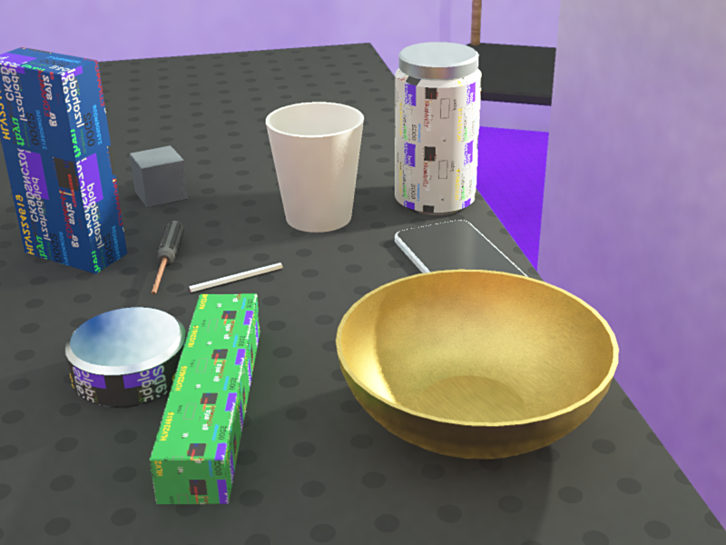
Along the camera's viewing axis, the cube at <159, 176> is 94.5 centimeters out.
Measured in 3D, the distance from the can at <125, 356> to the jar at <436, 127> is 36.9 centimeters.
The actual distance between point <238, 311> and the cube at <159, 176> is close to 28.3 centimeters.
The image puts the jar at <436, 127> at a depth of 88.0 centimeters.
